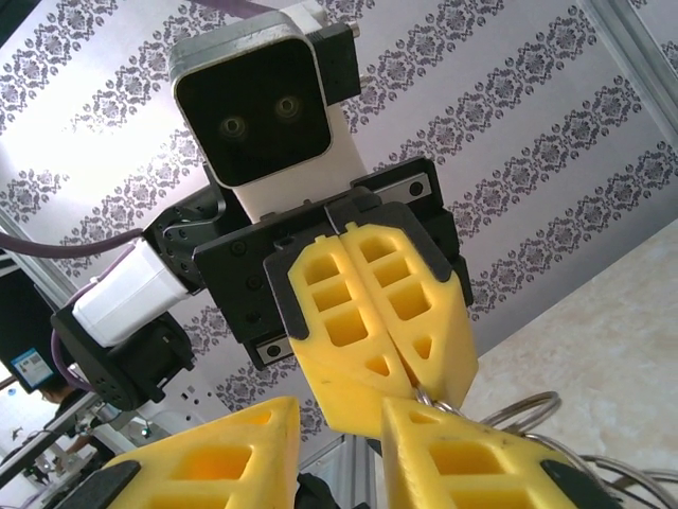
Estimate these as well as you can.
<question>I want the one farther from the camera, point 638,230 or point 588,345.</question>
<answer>point 638,230</answer>
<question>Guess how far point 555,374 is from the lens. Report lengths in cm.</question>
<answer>56.8</answer>
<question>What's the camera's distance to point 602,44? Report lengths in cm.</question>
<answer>66.3</answer>
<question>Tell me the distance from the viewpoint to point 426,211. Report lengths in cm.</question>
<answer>17.7</answer>
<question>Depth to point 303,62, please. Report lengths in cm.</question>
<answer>12.4</answer>
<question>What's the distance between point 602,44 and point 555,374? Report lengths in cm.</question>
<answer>52.9</answer>
